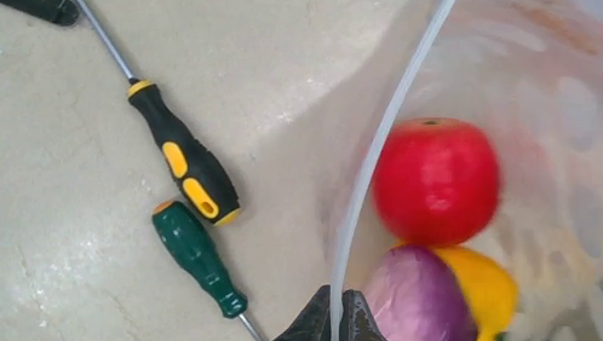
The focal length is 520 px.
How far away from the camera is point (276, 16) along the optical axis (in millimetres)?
371

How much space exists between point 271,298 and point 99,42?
202mm

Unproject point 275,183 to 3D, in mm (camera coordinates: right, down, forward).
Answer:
(-17, 9, 371)

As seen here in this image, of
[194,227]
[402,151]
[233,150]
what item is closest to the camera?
[402,151]

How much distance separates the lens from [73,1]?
0.355m

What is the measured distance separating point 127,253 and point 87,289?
0.034 m

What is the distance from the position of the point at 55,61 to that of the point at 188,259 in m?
0.150

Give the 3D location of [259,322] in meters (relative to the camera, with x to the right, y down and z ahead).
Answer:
(-0.029, 0.107, 0.368)

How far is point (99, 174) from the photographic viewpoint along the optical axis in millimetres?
358

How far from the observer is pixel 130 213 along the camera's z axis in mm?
359

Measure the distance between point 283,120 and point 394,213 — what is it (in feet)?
0.627

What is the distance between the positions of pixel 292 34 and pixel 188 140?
104mm

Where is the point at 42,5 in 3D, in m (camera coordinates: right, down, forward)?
(-0.155, -0.100, 0.347)

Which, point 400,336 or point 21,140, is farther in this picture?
point 21,140

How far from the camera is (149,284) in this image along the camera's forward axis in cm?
36.1

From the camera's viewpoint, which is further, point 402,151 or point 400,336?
point 402,151

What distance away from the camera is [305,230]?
1.223 ft

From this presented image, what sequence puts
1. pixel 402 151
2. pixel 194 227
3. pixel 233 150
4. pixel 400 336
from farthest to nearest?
1. pixel 233 150
2. pixel 194 227
3. pixel 402 151
4. pixel 400 336

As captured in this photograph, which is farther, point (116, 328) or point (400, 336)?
point (116, 328)

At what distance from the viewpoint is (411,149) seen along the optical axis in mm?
186

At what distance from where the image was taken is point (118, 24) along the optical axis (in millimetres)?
360

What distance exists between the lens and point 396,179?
0.617ft

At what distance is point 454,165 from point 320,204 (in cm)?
20.0
